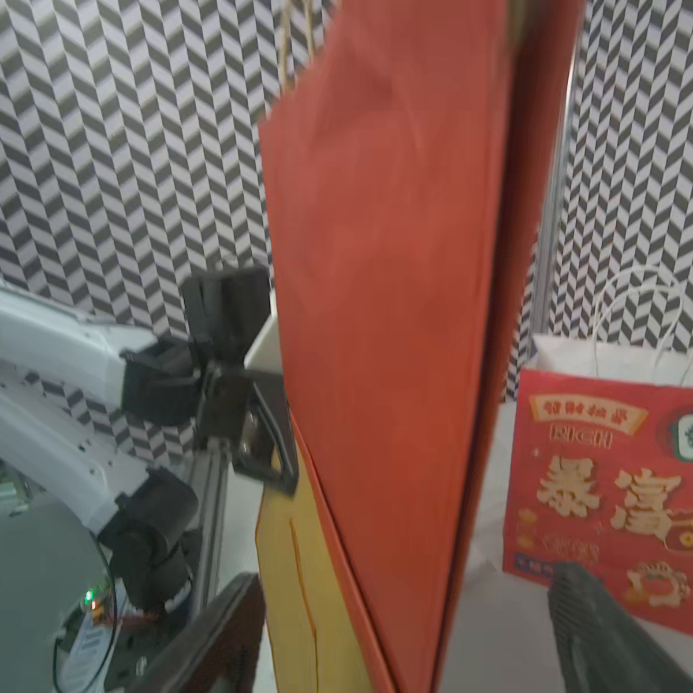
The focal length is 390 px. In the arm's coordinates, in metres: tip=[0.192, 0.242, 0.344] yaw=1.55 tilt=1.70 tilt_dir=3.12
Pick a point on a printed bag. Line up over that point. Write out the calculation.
Printed bag: at (627, 491)
Going straight down, the gripper lands at: (399, 585)
Error right in the picture ≈ 0.245 m
Error up in the picture ≈ 0.256 m
Picture right, in the arm's axes = (cos(yaw), sin(yaw)) = (cos(1.55), sin(1.55)) = (0.021, 1.000)
Picture up, in the arm's axes = (-sin(yaw), cos(yaw)) = (-1.000, 0.021)
Move = error right * picture right + error up * picture up = 0.245 * (0.021, 1.000) + 0.256 * (-1.000, 0.021) = (-0.251, 0.250) m
Target = tip + move = (0.192, 0.242) + (-0.251, 0.250) = (-0.059, 0.492) m
Distance to move = sqrt((-0.251)^2 + 0.250^2) = 0.354 m
Lined up to begin with (within 0.02 m)? 0.354 >= 0.02, so no
